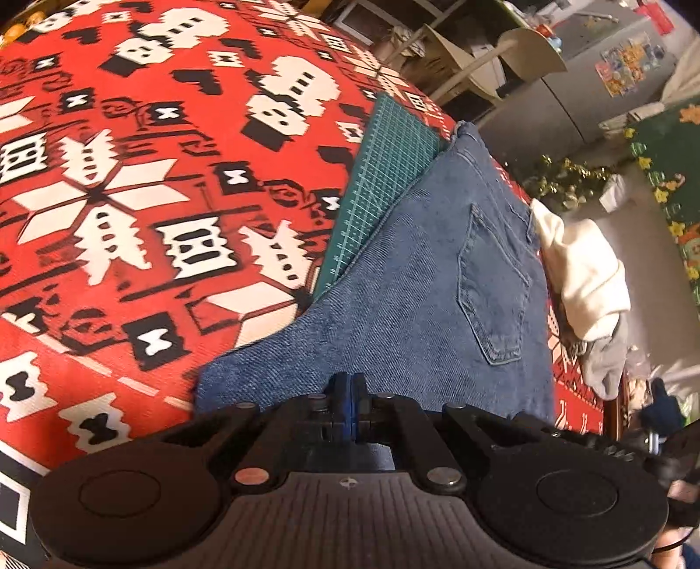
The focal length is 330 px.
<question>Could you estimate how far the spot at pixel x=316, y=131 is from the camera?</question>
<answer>around 8.9 inches</answer>
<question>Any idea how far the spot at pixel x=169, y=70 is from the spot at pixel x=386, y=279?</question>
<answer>around 8.6 inches</answer>
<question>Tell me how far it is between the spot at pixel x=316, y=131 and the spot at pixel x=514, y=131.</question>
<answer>around 67.4 inches</answer>
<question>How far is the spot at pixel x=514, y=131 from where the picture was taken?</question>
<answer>around 56.0 inches</answer>
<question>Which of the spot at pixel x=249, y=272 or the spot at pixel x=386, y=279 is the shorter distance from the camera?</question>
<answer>the spot at pixel x=249, y=272</answer>
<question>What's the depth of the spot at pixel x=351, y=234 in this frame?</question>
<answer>around 8.3 inches</answer>
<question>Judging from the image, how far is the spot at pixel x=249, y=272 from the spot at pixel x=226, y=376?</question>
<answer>around 2.4 inches</answer>
